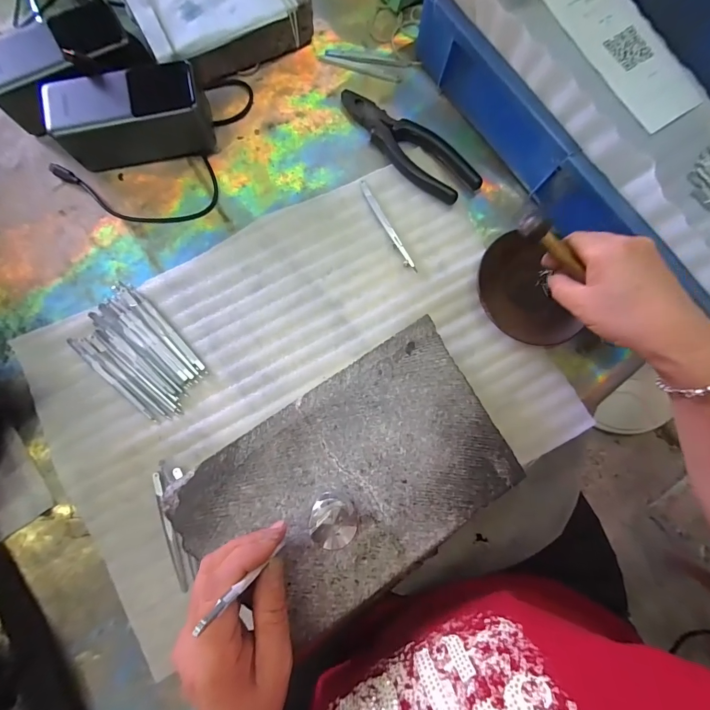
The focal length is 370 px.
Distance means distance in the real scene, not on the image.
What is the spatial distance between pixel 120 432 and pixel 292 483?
0.17 meters

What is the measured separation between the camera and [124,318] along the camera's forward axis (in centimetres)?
33.6

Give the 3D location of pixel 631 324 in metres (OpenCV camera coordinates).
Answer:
(0.201, -0.022, 0.268)

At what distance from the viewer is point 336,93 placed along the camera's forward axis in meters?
0.39

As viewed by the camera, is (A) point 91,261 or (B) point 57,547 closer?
(B) point 57,547

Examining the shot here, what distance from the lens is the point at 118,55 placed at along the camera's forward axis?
33.6 centimetres

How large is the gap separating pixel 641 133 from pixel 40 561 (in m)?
0.72

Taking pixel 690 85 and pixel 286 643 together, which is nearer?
pixel 286 643

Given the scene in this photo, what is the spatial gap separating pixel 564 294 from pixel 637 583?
1.00 metres

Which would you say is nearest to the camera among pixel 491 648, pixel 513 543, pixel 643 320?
pixel 491 648

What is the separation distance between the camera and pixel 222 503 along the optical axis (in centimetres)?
27.4

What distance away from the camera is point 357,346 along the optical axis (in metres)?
0.35

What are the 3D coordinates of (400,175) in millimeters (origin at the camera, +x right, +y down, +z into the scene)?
(46, -185, 378)

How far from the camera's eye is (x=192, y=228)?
36.0 centimetres

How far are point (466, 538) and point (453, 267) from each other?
27.6 centimetres

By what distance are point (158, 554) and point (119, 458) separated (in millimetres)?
90

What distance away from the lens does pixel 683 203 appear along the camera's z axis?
0.40 meters

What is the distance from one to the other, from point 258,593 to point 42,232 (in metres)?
0.38

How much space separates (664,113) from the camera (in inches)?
15.78

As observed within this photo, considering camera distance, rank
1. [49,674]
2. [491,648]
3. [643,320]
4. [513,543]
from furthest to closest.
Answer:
[513,543] > [49,674] > [643,320] > [491,648]

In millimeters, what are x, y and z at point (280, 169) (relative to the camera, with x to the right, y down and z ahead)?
(-75, -189, 374)

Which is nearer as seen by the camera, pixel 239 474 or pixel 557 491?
pixel 239 474

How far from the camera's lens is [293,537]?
273 millimetres
